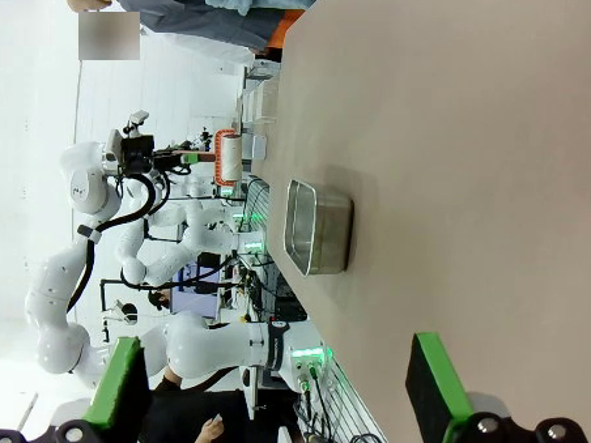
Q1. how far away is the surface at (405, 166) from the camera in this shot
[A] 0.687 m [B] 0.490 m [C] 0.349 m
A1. [B]

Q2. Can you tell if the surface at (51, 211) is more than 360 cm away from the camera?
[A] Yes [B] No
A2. [A]

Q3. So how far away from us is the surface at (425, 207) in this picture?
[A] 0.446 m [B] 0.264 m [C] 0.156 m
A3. [A]

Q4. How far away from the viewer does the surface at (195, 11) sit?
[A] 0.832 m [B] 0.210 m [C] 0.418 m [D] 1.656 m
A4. [D]

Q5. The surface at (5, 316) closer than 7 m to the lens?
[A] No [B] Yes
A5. [B]

